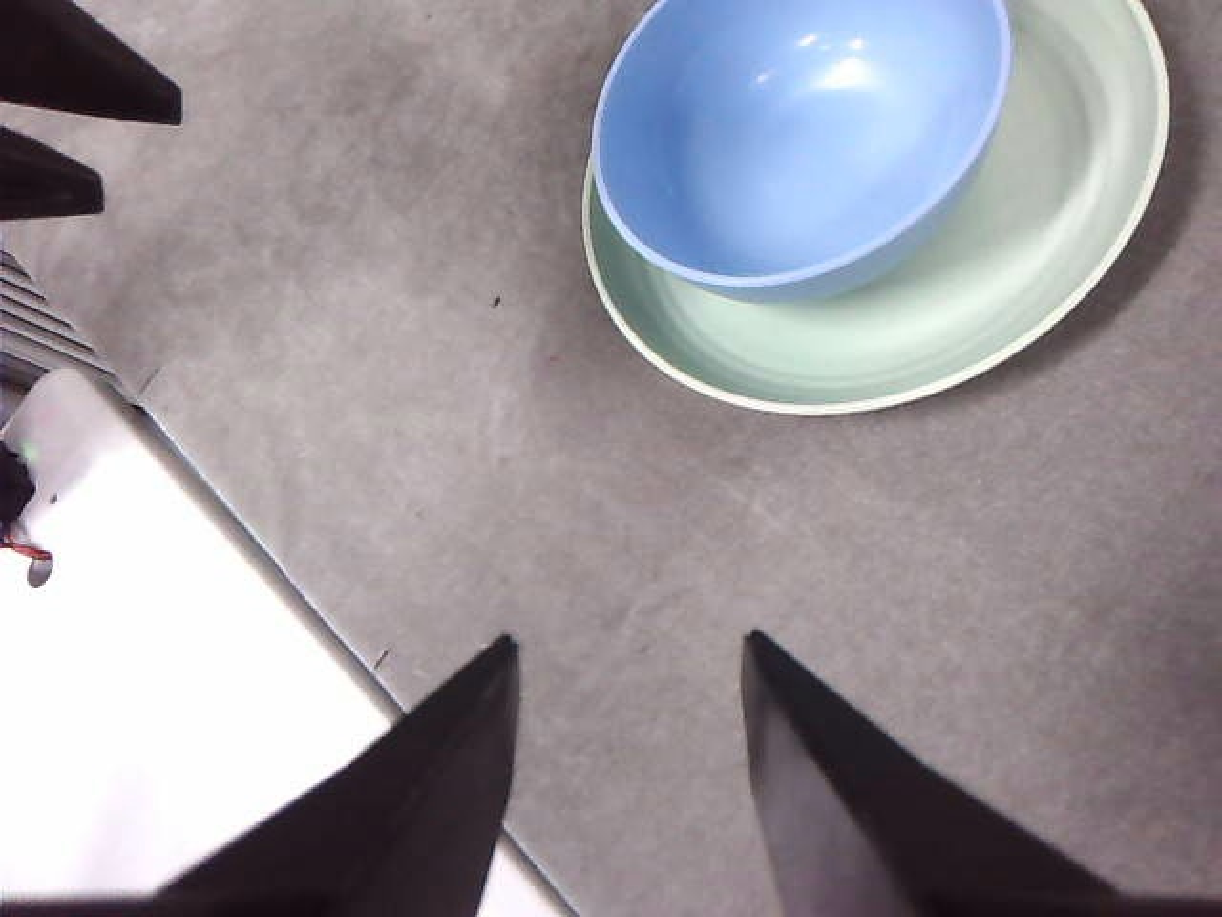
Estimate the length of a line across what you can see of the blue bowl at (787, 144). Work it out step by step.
Physical size ~ 13.3 cm
Edges: (594, 150), (982, 150)
Size in pixels = 982 - 594 = 388 px
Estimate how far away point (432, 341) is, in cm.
38.6
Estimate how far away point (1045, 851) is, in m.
0.072
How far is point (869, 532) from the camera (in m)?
0.286
